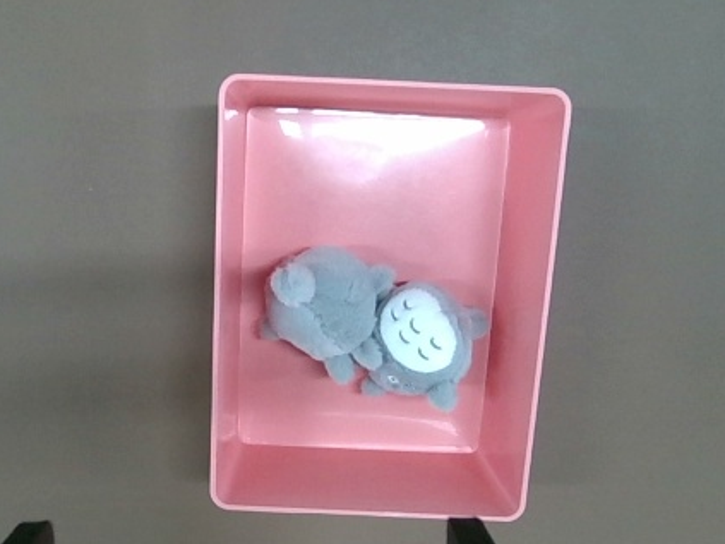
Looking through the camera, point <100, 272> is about 55.3 centimetres away.
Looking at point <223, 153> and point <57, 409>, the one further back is point <57, 409>.
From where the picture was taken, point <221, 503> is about 49.2 centimetres away.
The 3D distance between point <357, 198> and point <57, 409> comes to 32.7 centimetres.
